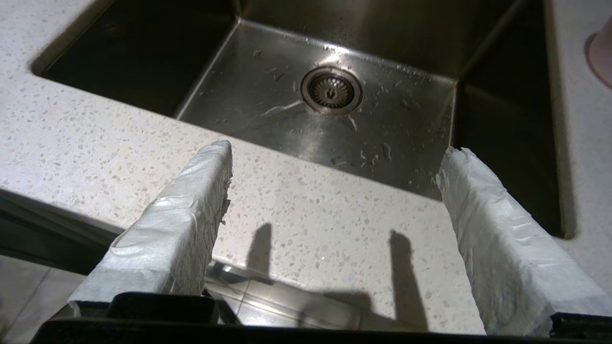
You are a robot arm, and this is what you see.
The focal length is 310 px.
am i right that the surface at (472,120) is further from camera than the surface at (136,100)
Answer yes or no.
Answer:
Yes.
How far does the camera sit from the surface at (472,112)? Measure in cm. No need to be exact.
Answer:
51
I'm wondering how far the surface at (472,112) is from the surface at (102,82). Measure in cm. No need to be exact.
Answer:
54
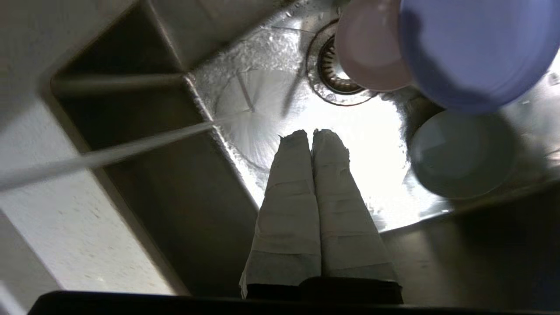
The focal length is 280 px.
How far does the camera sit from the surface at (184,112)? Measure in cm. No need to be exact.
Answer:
45
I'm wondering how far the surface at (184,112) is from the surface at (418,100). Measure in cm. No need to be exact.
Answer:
35
